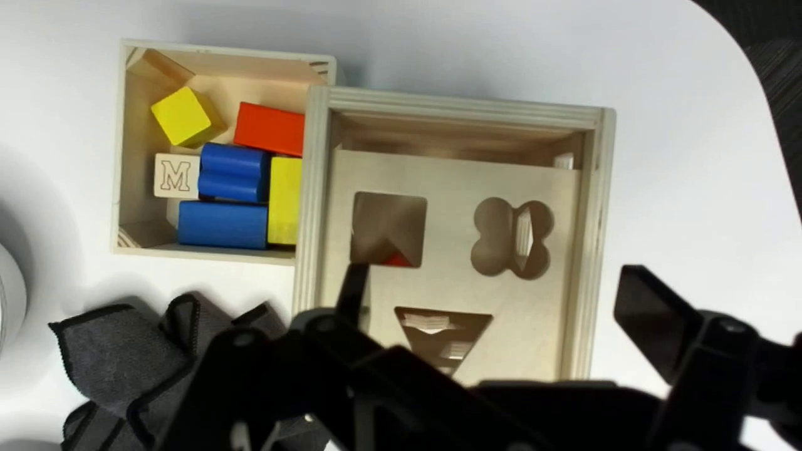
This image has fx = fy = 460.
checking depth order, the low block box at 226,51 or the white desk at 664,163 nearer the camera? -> the low block box
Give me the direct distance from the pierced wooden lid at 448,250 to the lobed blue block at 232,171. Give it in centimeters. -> about 18.3 cm
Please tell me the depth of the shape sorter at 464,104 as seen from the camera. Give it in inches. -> about 7.4 in
